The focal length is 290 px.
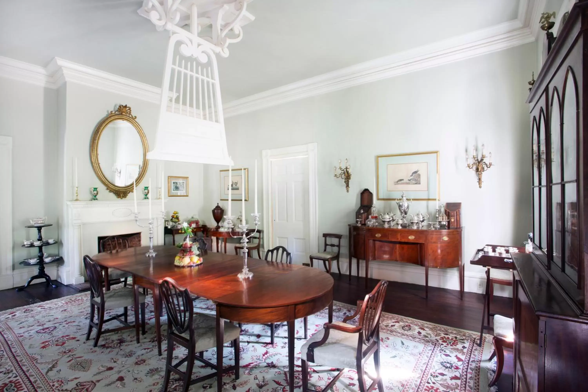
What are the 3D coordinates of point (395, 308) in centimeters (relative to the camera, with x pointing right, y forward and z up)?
(123, 355, -136)

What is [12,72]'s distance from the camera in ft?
15.2

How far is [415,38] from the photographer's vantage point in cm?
397

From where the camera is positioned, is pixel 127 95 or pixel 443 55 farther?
pixel 127 95

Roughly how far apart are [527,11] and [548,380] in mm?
3926

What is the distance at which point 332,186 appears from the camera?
522 cm

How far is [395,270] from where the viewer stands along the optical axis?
462 cm

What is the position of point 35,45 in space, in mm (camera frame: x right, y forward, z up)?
(-3636, 4145, 2114)

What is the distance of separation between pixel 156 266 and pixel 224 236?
2.88 metres

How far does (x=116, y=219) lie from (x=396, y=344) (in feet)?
16.4

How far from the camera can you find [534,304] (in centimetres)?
111

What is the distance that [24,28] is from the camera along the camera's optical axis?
371cm

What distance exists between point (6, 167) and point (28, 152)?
39 cm

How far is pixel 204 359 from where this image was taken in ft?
7.69

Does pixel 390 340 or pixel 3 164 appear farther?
pixel 3 164

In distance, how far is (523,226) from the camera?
12.2 ft

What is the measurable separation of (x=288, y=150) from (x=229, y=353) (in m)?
3.88

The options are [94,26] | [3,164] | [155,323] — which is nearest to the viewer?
[155,323]

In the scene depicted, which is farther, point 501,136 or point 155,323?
point 501,136

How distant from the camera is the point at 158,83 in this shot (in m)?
5.72

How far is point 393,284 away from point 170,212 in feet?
16.0

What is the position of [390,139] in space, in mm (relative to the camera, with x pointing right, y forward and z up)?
(1520, 4641, 892)

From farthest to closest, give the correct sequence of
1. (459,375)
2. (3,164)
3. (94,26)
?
1. (3,164)
2. (94,26)
3. (459,375)
